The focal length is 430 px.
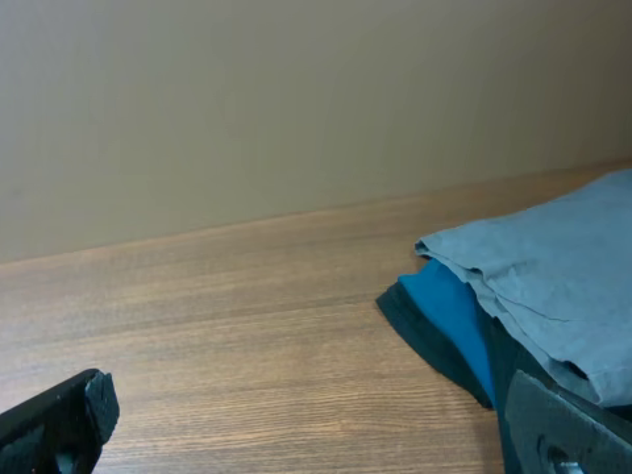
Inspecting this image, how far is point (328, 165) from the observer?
0.598 metres

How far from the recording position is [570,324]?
0.301 meters

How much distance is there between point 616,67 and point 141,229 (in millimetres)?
683

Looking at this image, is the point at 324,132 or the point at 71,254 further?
the point at 71,254

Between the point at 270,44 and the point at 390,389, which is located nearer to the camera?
the point at 390,389

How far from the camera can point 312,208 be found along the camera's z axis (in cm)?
63.2

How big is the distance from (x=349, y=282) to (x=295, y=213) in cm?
20.8

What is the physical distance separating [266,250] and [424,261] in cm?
20.2

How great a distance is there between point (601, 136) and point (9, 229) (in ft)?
2.857

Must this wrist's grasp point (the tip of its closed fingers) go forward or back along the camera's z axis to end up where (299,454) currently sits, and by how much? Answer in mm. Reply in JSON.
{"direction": "forward", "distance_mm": 193}

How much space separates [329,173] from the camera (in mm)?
604

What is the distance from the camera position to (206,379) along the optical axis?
0.366m

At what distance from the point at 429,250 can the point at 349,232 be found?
0.137 meters

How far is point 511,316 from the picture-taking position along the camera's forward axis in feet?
1.060

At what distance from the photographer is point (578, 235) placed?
0.401 metres

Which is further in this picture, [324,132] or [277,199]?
[277,199]

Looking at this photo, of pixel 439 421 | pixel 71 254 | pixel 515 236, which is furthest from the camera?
pixel 71 254

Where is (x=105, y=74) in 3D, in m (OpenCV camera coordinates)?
(-0.266, -0.206, 0.534)

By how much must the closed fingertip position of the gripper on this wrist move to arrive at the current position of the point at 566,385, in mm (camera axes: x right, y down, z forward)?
(154, 56, 166)

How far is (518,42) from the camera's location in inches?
20.29

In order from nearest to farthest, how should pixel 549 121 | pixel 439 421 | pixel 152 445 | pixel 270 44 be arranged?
pixel 439 421 < pixel 152 445 < pixel 270 44 < pixel 549 121

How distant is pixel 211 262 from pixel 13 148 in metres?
0.327

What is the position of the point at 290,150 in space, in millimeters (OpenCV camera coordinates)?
(-35, -118, 587)

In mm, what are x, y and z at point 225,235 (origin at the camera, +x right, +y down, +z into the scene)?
(-130, -3, 615)

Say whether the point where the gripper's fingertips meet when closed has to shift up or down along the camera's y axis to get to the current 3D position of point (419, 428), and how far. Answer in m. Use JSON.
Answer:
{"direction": "down", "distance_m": 0.095}

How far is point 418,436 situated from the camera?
11.16 inches

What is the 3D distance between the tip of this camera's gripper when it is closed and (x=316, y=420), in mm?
236
